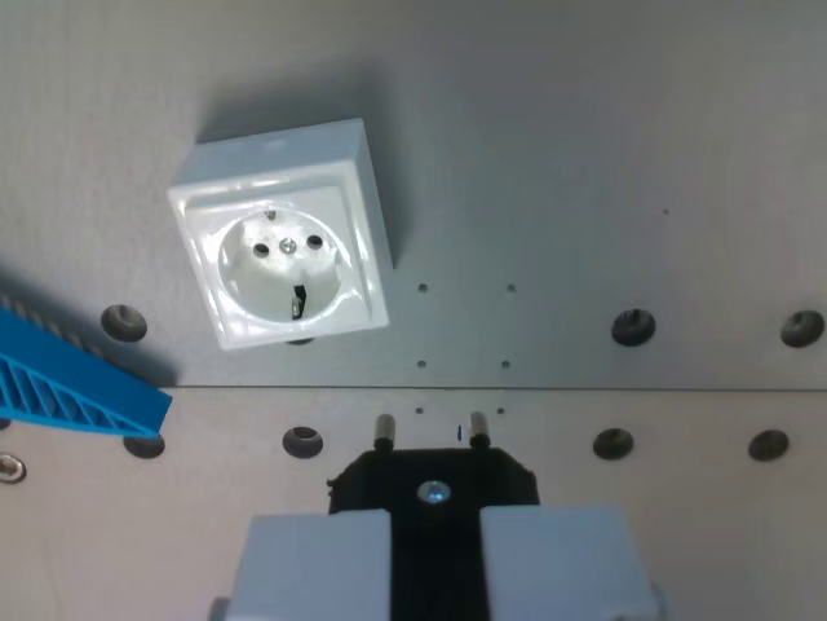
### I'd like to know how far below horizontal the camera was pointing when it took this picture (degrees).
~62 deg

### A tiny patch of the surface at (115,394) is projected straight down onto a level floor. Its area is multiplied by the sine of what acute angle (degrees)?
~2 deg

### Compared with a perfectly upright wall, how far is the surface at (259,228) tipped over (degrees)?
~44 deg

